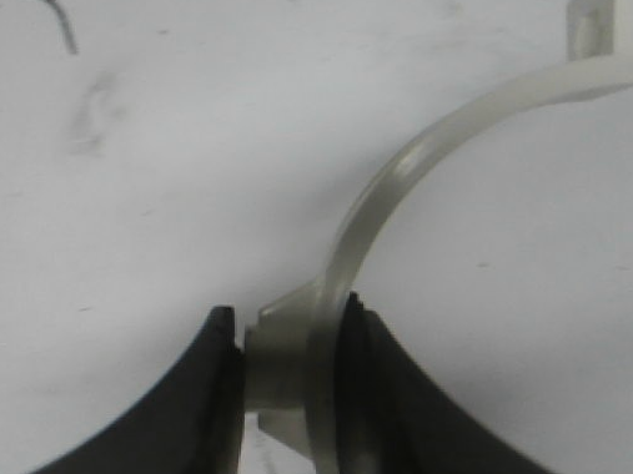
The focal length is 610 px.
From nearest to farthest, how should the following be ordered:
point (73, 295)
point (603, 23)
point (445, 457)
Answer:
point (445, 457) < point (603, 23) < point (73, 295)

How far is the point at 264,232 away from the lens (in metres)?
0.217

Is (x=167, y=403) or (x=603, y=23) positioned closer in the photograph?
(x=167, y=403)

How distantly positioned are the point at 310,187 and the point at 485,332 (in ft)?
0.258

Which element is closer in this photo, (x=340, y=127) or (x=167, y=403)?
(x=167, y=403)

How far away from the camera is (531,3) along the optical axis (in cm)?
22.1

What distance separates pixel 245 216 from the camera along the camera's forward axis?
8.54 inches

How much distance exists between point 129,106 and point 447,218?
12.0 centimetres

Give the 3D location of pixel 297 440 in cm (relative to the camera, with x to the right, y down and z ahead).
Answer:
(-0.4, 4.3, 13.0)

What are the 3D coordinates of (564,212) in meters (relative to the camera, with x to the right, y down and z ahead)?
(0.087, -0.009, 0.219)

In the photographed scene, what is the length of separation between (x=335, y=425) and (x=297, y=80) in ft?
0.438

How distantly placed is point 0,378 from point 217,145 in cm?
11.1

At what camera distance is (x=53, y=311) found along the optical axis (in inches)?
8.43

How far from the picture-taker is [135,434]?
0.249 feet

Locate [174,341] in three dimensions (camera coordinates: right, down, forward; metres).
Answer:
(-0.050, 0.037, 0.215)

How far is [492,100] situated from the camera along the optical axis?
0.392ft

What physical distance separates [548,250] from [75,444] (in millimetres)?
177

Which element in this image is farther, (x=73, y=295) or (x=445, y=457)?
(x=73, y=295)

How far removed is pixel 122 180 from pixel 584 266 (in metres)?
0.165

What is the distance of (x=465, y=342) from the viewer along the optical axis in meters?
0.216

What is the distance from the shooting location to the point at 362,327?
0.378 feet

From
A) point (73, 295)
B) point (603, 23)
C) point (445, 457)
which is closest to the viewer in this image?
point (445, 457)

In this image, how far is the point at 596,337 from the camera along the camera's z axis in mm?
217
